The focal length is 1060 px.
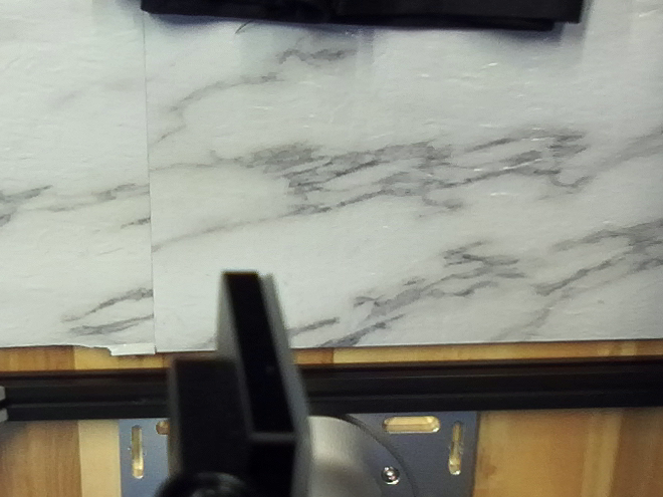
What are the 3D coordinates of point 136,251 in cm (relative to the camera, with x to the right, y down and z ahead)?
(-9.6, 0.1, 51.4)

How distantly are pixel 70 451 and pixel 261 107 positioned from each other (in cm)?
20.7

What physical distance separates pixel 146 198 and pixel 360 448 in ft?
0.55

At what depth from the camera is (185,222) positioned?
1.685ft

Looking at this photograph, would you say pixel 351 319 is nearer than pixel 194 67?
No

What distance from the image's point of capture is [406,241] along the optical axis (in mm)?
535

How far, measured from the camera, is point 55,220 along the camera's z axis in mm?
502

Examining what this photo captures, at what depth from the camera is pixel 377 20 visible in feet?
1.64

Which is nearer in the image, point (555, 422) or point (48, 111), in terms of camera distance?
point (48, 111)

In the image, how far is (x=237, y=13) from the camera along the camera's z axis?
1.604 feet

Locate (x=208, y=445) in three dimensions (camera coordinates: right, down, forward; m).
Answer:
(-0.014, 0.022, 0.119)

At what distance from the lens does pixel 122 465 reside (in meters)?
0.55

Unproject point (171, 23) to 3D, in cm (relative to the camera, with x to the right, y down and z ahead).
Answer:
(-7.4, -10.3, 48.5)

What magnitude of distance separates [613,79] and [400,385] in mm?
175

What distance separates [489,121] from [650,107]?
74mm

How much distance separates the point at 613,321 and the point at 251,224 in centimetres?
18.8

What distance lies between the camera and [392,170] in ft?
1.72

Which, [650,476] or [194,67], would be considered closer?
[194,67]

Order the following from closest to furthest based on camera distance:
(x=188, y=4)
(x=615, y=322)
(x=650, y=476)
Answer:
1. (x=188, y=4)
2. (x=615, y=322)
3. (x=650, y=476)

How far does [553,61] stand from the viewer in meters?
0.52

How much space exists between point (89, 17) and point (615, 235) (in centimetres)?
27.4

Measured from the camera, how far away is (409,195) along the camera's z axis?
52.8cm

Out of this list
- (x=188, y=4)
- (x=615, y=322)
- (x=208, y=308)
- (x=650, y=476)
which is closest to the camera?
(x=188, y=4)
